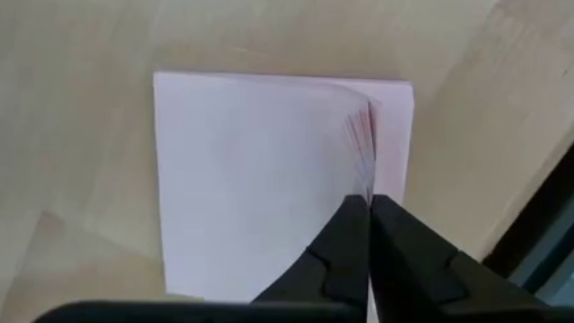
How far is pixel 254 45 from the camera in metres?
0.129

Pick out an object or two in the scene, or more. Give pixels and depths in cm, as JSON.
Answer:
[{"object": "wooden table", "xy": [127, 3], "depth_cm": 12.5}]

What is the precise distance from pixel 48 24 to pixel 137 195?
5.8cm

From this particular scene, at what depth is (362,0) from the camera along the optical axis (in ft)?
0.410

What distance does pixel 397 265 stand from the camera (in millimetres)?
69

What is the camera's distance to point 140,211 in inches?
5.72

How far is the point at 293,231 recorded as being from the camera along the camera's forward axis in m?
0.139

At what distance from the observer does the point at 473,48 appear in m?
0.130

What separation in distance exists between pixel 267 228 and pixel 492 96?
3.37 inches

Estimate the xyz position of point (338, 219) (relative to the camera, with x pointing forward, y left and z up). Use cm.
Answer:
(8.7, -1.1, -1.2)

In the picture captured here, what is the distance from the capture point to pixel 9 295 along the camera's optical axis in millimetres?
158

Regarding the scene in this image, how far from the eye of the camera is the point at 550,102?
0.136 metres

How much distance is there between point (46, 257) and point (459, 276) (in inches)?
5.52

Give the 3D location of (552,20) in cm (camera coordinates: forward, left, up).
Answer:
(12.7, -8.4, 4.5)

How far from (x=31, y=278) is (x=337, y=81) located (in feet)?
0.411

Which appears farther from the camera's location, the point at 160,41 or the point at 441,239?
the point at 160,41
